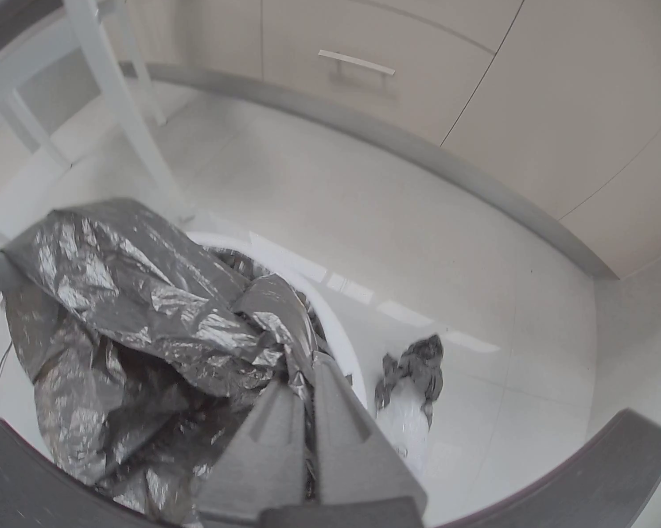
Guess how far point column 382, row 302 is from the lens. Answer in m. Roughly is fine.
I'd say 0.42 meters.
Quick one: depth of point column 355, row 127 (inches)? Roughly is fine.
The depth is 21 inches.
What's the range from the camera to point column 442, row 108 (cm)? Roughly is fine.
Roughly 37 centimeters.
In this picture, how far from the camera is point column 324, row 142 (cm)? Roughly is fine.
I'd say 54 centimeters.
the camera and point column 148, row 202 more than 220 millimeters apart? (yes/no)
yes
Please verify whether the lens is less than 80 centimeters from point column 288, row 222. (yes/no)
yes
